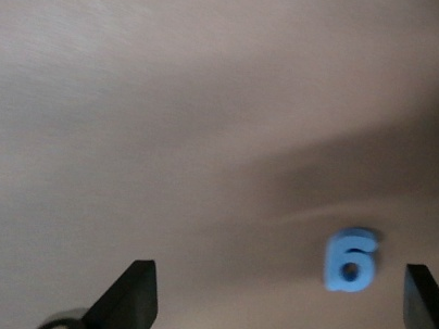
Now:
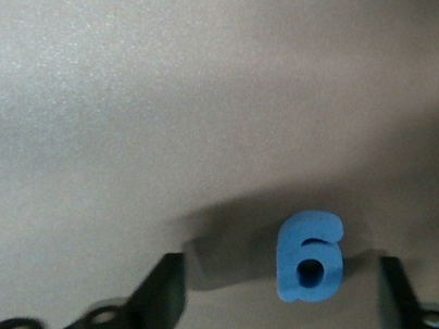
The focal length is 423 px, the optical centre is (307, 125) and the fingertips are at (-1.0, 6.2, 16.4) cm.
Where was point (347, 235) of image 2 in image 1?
[377, 246]
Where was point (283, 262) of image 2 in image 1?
[331, 263]
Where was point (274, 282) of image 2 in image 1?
[321, 275]
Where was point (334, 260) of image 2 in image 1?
[368, 263]
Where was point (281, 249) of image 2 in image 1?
[331, 255]
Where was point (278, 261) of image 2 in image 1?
[327, 262]
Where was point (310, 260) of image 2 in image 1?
[350, 263]
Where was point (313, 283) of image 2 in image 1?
[351, 279]
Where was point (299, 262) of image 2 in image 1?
[342, 264]
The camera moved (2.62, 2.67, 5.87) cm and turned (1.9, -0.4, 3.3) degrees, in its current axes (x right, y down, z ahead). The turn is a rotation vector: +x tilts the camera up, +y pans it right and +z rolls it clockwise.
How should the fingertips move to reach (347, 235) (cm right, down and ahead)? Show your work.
Match in image 1: (377, 246)
Lens distortion: small
Corrected for the turn = (377, 246) rotated by (-1.9, 0.4, -3.3) degrees = (388, 257)
Disparity in x = 388 - 347 = 41 px
Pixels from centre = 388 - 307 = 81 px
Depth = (focal length × move right - pixels from centre × move ahead) / disparity = (423 × 2.62 - 81 × 5.87) / 41 = (1108.26 - 475.47) / 41 = 632.79 / 41 = 15.4 cm
Right of the camera = (x - centre x) × depth / focal length = (347 - 307) × 15.4 / 423 = 1.5 cm
Down from the camera = (y - centre y) × depth / focal length = (235 - 125) × 15.4 / 423 = 4.0 cm
From the fingertips = (right, down, depth) - fingertips = (1.5, 4.0, 15.4) - (-1.0, 6.2, 16.4) = (2.5, -2.2, -1.0) cm
Is that point where the fingertips would close? no
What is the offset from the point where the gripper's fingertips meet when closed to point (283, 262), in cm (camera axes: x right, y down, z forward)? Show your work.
Match in image 1: (331, 263)
Lens distortion: small
Corrected for the turn = (331, 263) rotated by (-1.9, 0.4, -3.3) degrees = (343, 277)
Disparity in x = 343 - 283 = 60 px
Pixels from centre = 343 - 307 = 36 px
Depth = (focal length × move right - pixels from centre × move ahead) / disparity = (423 × 2.62 - 36 × 5.87) / 60 = (1108.26 - 211.32) / 60 = 896.94 / 60 = 14.9 cm
Right of the camera = (x - centre x) × depth / focal length = (283 - 307) × 14.9 / 423 = -0.8 cm
Down from the camera = (y - centre y) × depth / focal length = (262 - 125) × 14.9 / 423 = 4.8 cm
From the fingertips = (right, down, depth) - fingertips = (-0.8, 4.8, 14.9) - (-1.0, 6.2, 16.4) = (0.2, -1.4, -1.5) cm
Is that point where the fingertips would close? maybe
